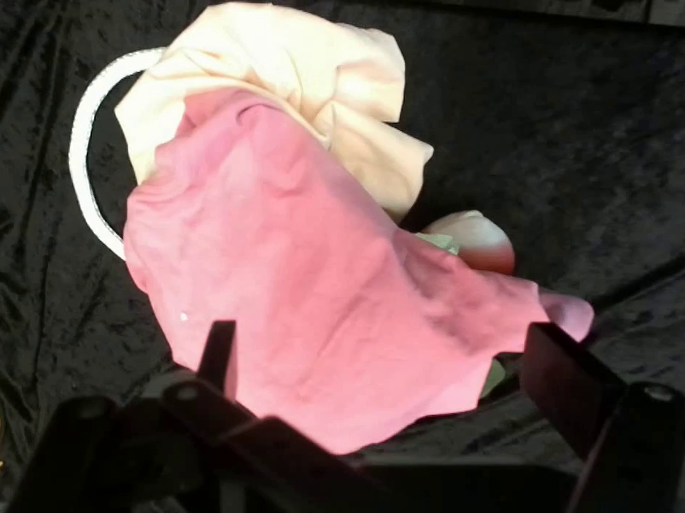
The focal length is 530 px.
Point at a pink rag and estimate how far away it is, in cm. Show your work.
Position in the image: (267, 246)
Opposite edges: (145, 181), (477, 394)
Size in the image = sqrt((477 - 145)^2 + (394 - 181)^2) = 394 px
Real size: about 26.4 cm
Distance = focal length * real size / size in the image = 530 * 26.4 / 394 = 35.5 cm
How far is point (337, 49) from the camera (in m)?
0.354
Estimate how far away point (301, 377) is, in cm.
35.4
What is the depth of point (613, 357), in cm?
48.3
